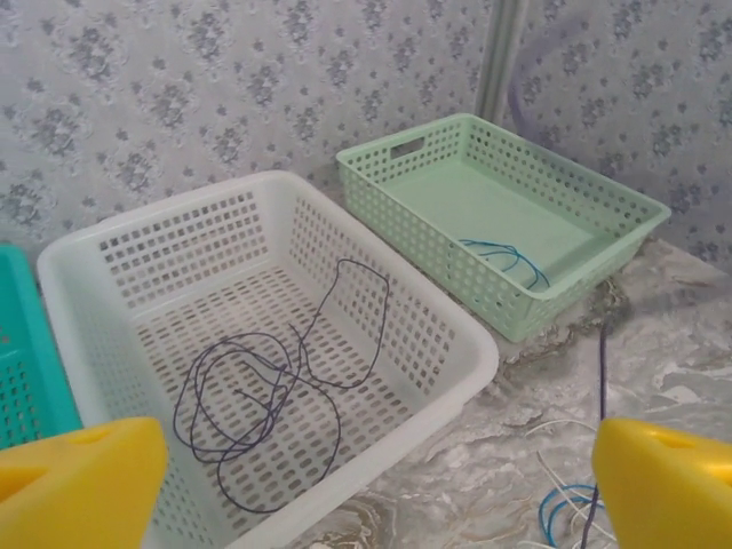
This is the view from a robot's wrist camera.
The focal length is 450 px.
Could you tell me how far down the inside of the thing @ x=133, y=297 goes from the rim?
0.104 m
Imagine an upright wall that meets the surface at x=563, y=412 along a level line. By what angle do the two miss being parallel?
90 degrees
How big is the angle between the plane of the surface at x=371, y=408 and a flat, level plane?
1 degree
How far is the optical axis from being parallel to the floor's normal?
46 degrees
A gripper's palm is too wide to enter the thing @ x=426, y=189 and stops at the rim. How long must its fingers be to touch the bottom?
0.079 m
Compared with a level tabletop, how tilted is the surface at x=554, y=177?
88 degrees
